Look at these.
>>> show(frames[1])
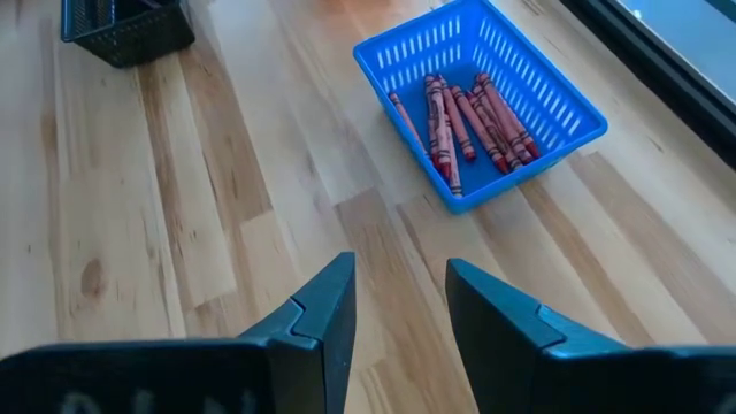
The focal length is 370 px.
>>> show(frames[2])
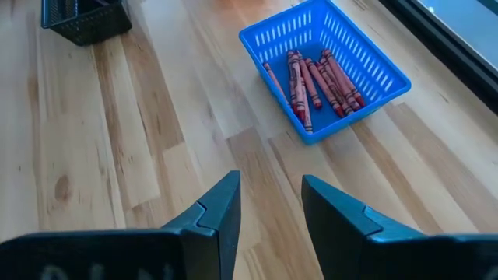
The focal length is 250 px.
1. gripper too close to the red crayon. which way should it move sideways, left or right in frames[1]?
left
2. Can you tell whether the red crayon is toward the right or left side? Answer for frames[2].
right
